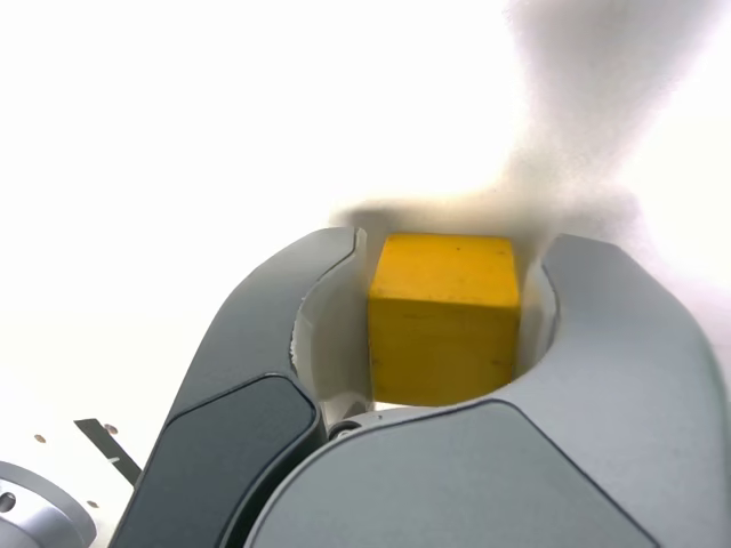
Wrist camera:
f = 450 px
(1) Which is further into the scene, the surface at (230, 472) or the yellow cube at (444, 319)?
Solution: the yellow cube at (444, 319)
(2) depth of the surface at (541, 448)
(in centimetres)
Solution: 5.6 cm
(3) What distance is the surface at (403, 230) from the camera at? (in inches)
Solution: 6.0 in
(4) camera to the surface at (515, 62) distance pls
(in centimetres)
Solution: 11.8 cm
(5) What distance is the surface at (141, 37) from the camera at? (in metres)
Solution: 0.136 m
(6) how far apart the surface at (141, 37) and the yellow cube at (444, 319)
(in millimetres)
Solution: 125 mm
